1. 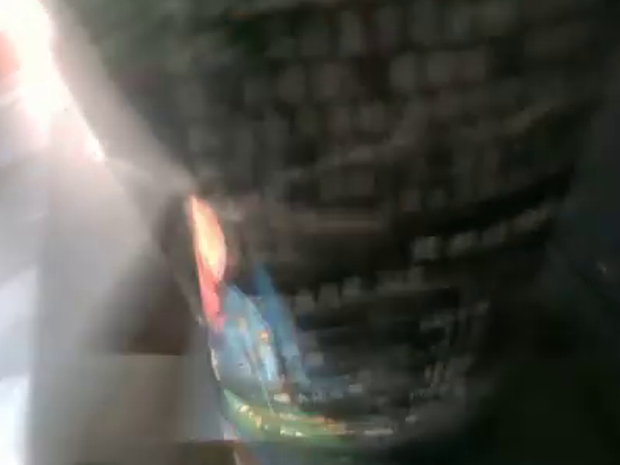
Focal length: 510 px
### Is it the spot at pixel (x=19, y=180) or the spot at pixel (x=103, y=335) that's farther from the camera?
spot at pixel (x=19, y=180)

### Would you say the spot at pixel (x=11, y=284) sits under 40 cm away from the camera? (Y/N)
Y

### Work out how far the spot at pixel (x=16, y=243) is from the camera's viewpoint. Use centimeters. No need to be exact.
22

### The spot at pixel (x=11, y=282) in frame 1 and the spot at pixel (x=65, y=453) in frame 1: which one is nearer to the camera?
spot at pixel (x=65, y=453) in frame 1

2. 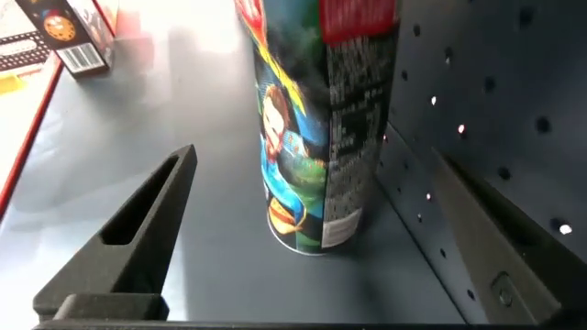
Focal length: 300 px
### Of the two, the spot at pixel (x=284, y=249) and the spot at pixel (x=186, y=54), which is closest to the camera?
spot at pixel (x=284, y=249)

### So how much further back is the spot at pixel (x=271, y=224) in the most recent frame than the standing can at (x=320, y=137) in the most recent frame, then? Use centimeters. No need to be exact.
9

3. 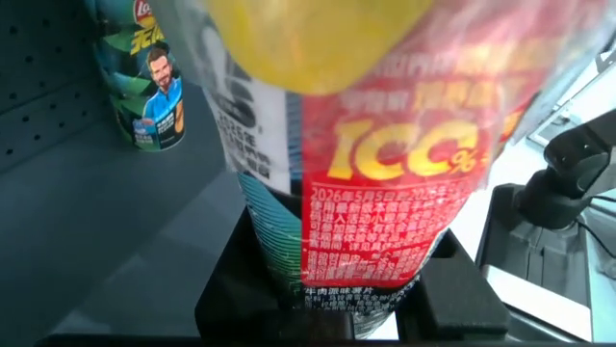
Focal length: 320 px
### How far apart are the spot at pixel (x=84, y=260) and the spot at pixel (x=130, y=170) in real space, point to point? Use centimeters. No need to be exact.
9

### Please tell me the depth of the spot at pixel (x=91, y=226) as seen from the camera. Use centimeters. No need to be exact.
25

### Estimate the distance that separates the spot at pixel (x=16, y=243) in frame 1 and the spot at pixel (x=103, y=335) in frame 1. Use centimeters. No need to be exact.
7

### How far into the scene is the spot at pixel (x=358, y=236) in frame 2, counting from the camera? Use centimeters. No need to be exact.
21

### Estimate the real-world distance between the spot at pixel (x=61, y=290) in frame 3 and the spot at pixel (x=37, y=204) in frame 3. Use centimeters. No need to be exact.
8

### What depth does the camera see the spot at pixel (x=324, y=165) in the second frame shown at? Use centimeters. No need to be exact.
13

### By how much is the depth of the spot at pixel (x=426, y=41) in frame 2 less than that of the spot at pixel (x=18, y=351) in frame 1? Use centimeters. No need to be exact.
5

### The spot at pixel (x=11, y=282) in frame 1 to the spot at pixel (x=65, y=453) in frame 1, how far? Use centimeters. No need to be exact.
8

